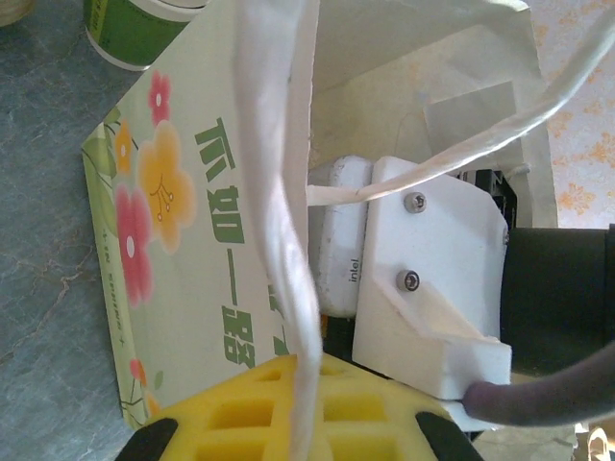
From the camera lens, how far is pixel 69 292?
271 mm

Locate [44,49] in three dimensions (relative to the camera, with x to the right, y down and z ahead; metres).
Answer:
(-0.193, -0.136, 0.279)

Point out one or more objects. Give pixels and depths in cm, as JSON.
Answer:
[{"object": "printed bag wall", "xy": [183, 240], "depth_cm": 15.0}]

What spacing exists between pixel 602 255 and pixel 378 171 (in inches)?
3.11

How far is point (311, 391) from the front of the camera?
7.0 centimetres

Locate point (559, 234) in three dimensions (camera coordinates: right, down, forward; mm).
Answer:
(90, 1, 131)

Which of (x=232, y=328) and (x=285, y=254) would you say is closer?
(x=285, y=254)

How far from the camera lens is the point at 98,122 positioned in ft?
0.97

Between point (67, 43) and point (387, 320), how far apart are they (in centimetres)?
33.0

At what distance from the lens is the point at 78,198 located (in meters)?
0.28

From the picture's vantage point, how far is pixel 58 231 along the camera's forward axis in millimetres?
271

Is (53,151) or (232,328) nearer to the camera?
(232,328)

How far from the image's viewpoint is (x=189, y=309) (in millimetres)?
153

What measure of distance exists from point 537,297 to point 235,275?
0.10 meters

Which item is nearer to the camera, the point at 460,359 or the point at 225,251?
the point at 460,359

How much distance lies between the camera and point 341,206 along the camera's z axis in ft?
0.31

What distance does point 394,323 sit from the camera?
0.08 m

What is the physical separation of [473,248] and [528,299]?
0.03 metres
